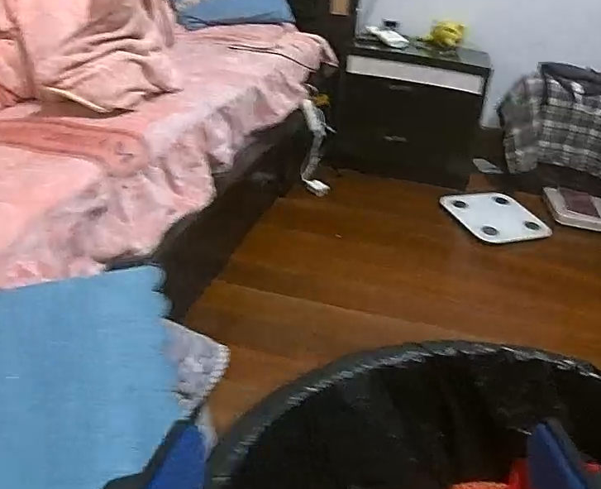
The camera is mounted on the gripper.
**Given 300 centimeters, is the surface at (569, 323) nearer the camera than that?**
Yes

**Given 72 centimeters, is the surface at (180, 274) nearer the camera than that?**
No

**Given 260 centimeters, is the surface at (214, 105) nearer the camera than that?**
Yes

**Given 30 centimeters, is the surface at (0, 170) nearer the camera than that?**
No

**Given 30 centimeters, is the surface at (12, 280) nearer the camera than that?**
No

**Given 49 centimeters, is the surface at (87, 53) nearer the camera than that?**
No

